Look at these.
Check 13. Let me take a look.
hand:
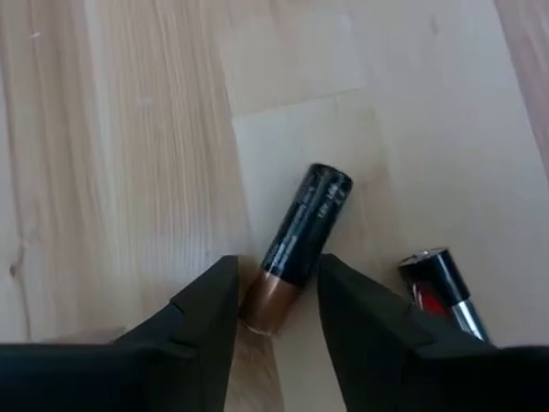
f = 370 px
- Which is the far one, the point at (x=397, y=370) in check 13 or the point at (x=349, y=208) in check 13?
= point at (x=349, y=208) in check 13
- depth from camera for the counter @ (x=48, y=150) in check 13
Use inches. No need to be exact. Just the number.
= 5
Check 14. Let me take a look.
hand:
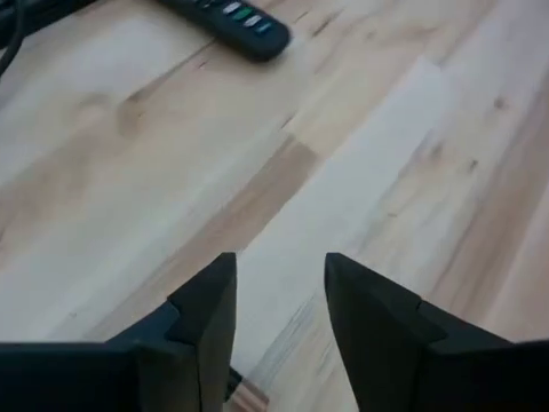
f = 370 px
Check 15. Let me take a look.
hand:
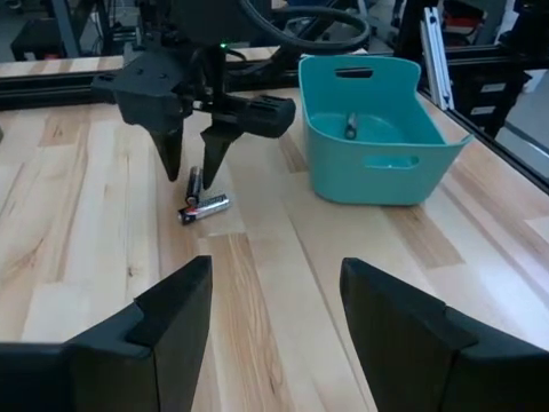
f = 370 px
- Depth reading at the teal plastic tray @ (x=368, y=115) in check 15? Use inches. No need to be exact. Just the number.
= 20
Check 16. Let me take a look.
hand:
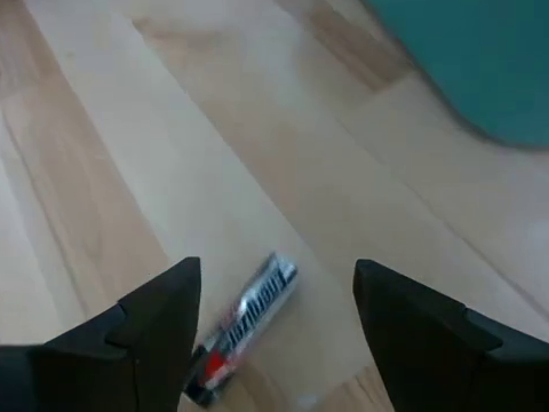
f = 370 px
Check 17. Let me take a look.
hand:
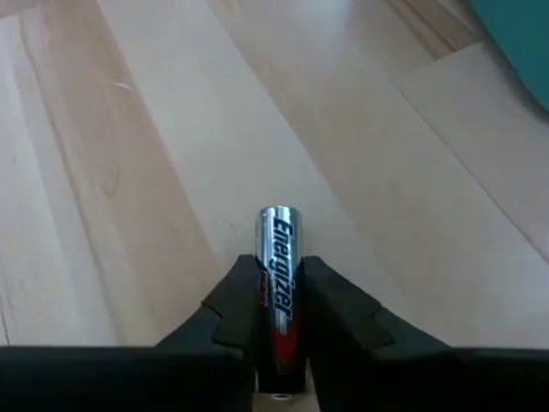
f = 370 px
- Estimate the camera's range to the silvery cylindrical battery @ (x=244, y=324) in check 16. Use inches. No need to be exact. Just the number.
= 4
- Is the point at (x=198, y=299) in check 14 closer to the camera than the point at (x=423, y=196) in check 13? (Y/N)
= Y
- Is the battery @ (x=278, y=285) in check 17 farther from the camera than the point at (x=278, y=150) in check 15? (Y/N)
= N
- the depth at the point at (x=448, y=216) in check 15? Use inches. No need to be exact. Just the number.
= 15
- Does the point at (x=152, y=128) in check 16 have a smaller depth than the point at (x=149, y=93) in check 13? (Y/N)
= N
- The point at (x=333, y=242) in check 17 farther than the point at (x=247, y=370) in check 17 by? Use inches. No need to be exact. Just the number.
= 2
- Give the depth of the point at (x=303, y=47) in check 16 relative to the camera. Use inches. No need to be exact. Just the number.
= 6
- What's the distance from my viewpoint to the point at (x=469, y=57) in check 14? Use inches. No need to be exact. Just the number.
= 14
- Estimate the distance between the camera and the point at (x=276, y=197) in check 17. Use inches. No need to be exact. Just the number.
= 5
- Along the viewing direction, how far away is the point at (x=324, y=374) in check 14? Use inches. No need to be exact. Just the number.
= 8
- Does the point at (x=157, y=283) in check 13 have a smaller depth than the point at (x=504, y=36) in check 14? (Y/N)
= Y
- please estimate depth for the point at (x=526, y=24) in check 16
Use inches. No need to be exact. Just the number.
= 4
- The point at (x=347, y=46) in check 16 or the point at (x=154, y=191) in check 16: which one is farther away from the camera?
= point at (x=347, y=46) in check 16
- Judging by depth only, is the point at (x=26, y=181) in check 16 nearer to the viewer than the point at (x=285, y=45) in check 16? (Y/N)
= Y
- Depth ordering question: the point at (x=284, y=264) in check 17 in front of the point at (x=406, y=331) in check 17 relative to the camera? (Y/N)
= N
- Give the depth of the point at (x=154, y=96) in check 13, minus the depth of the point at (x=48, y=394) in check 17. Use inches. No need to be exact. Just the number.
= 3
